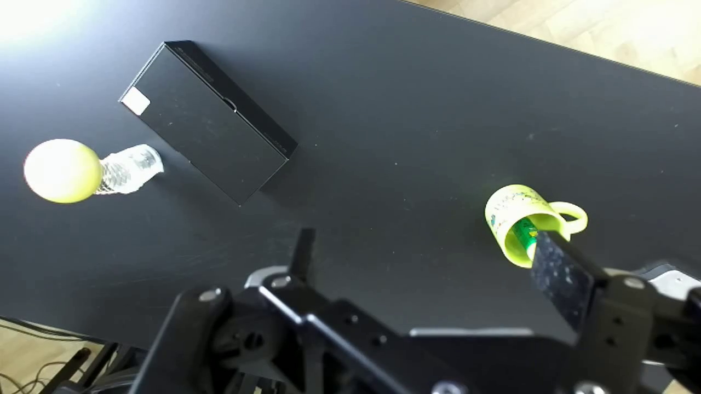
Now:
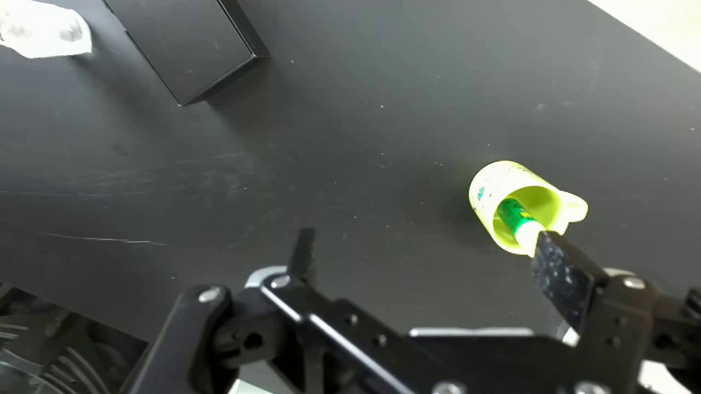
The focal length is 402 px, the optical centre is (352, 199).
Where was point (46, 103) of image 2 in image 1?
[139, 213]
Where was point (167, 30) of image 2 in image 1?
[220, 156]
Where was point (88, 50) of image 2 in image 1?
[161, 170]
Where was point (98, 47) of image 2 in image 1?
[168, 166]
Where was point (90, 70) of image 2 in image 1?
[166, 185]
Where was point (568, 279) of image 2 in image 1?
on the gripper
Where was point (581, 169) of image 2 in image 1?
[582, 178]
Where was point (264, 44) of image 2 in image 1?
[293, 138]
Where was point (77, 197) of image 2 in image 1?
[175, 277]
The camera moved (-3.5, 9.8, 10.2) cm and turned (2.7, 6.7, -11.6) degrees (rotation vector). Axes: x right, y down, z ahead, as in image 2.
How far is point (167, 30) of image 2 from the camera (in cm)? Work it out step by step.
Match in image 1: (220, 156)
Lens distortion: small
With the camera's turn undone = (220, 156) rotated by (-2.7, -6.7, 11.6) degrees = (177, 142)
Disparity in y = 142 − 30 = 112 px
Pixels from centre = 142 − 199 = -57 px
Depth = (focal length × move down − pixels from centre × move ahead) ÷ disparity = (402 × 9.8 − (-57) × 10.2) ÷ 112 = (3939.6 − (-581.4)) ÷ 112 = 4521 ÷ 112 = 40.4 cm
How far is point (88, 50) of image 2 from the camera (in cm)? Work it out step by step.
Match in image 1: (161, 170)
Lens distortion: small
With the camera's turn undone = (161, 170) rotated by (-2.7, -6.7, 11.6) degrees = (110, 143)
Disparity in y = 143 − 50 = 93 px
Pixels from centre = 143 − 199 = -56 px
Depth = (focal length × move down − pixels from centre × move ahead) ÷ disparity = (402 × 9.8 − (-56) × 10.2) ÷ 93 = (3939.6 − (-571.2)) ÷ 93 = 4510.8 ÷ 93 = 48.5 cm
